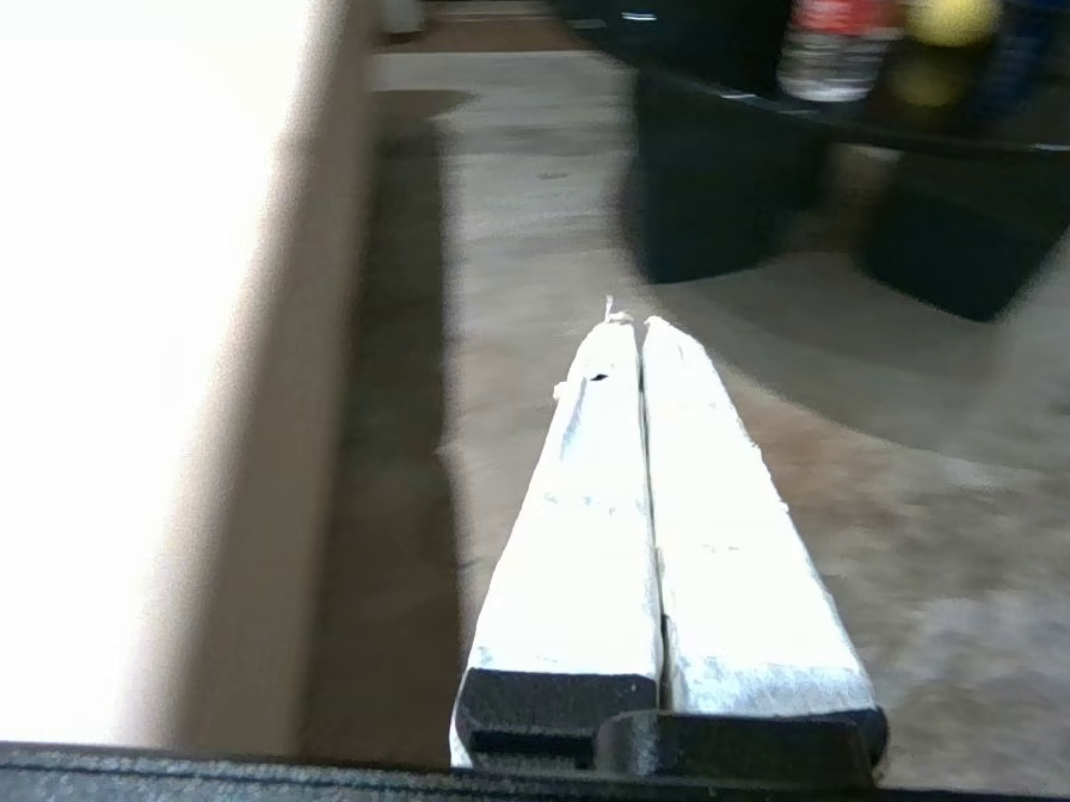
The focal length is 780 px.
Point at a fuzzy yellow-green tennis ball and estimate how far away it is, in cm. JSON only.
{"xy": [952, 18], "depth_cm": 79.9}
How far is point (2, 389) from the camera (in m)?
0.424
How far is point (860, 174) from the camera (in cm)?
146.8
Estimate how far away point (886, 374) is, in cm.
108.4
